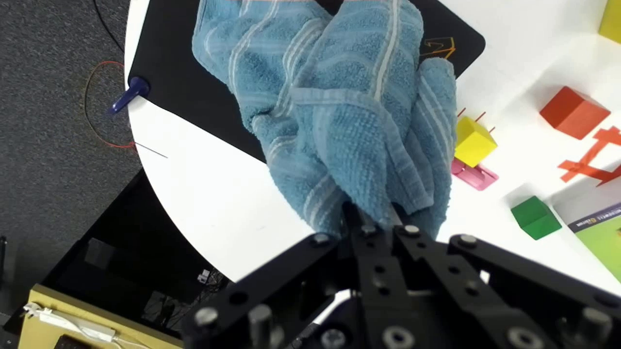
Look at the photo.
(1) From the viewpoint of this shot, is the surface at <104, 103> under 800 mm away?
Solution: No
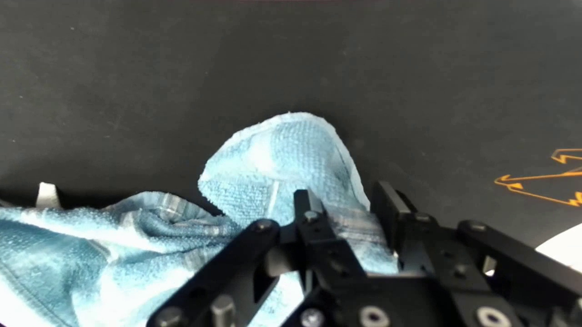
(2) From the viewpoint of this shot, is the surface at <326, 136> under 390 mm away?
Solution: Yes
